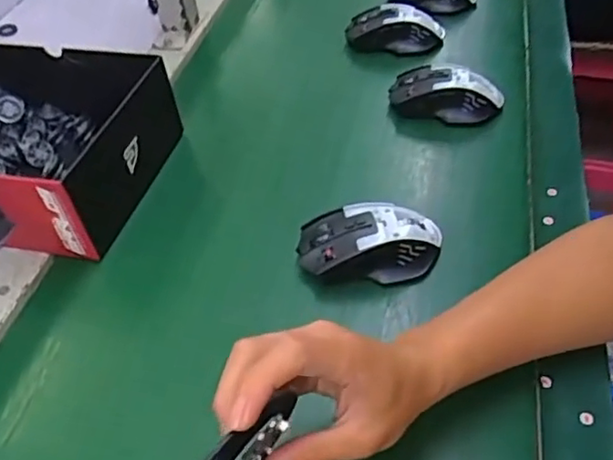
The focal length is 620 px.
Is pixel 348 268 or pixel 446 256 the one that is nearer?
pixel 348 268

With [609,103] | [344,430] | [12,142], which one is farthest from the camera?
[609,103]

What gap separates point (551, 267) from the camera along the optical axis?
0.419 metres

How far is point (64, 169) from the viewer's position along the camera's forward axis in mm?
604

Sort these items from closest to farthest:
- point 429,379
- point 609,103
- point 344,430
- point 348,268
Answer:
point 344,430 < point 429,379 < point 348,268 < point 609,103

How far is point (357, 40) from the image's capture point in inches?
29.08

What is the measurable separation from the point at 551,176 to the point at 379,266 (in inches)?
7.91

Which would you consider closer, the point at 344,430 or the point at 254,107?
the point at 344,430

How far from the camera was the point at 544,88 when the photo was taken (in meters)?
0.645

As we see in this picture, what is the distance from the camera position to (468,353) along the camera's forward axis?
0.385m

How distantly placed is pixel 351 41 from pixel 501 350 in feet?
1.539

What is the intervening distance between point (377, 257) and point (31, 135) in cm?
38.6

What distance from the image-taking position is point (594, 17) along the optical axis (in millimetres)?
1208

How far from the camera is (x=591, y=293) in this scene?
0.407 meters

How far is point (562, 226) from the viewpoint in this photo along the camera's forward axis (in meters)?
0.523

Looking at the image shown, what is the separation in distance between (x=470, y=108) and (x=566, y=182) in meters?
0.126

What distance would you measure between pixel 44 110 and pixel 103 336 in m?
0.288

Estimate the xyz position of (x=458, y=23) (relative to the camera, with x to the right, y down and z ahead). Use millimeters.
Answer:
(195, -265, 780)

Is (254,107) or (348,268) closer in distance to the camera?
(348,268)

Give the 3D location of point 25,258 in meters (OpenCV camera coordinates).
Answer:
(-0.243, 0.025, 0.547)

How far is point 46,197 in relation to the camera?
19.09 inches

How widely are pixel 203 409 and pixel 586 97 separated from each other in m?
1.546

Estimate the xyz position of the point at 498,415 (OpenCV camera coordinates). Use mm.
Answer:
(131, 126, 412)
